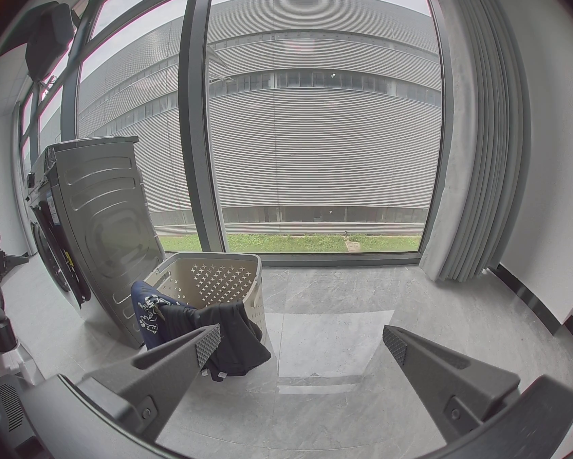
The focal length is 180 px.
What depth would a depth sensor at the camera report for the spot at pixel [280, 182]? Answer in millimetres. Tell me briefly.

1026 millimetres, roughly.

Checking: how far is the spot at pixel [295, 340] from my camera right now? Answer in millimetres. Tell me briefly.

645 millimetres.

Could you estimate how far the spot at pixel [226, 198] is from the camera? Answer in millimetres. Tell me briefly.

The camera is 1088 millimetres from the spot at pixel [226, 198].

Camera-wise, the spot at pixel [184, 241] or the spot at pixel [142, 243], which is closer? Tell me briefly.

Should be the spot at pixel [142, 243].

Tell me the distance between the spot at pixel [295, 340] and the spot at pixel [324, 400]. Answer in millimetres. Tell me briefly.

roughly 263 millimetres

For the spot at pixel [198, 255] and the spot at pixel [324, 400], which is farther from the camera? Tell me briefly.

The spot at pixel [198, 255], I'd say.

